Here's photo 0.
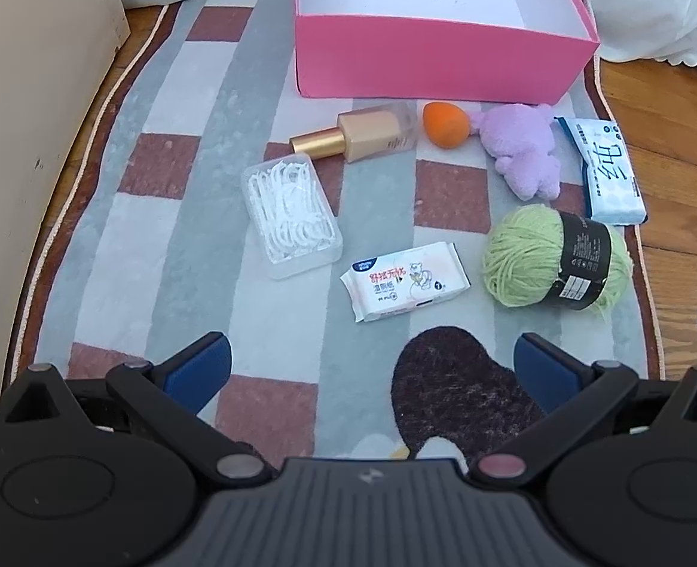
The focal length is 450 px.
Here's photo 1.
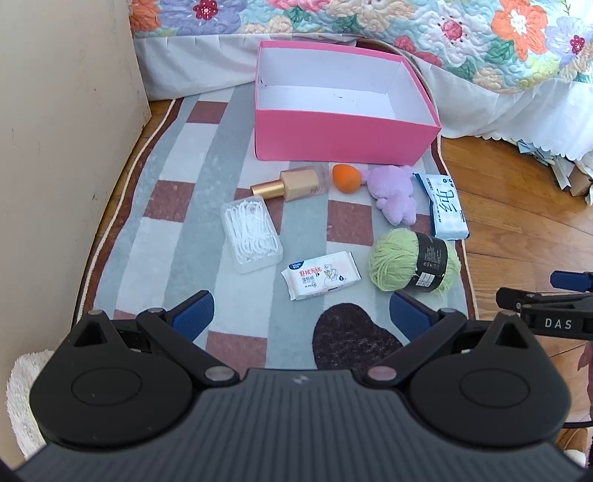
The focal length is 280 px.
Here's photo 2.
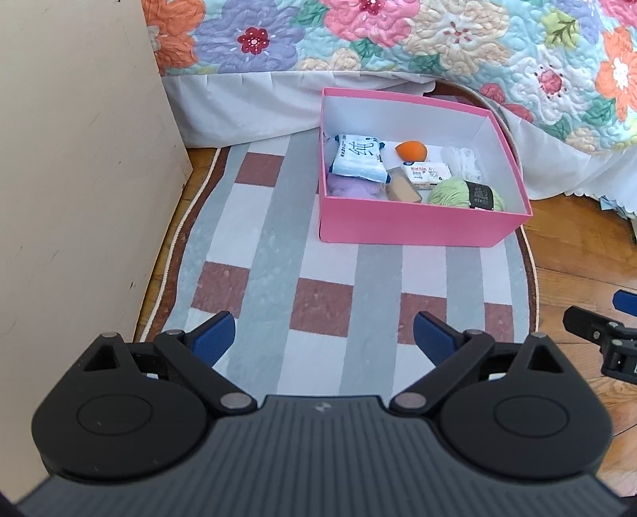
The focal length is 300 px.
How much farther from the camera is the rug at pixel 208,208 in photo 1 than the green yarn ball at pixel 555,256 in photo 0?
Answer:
0.100 m
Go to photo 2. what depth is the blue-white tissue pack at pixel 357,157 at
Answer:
0.416 m
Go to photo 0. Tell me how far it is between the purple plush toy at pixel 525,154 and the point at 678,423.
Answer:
0.355 m
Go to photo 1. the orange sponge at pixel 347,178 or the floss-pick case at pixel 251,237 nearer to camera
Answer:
the floss-pick case
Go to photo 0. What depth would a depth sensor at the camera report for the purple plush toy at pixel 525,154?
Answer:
0.371 m
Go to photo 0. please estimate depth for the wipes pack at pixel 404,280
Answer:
0.313 m
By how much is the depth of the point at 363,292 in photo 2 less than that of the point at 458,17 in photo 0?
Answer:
0.073 m
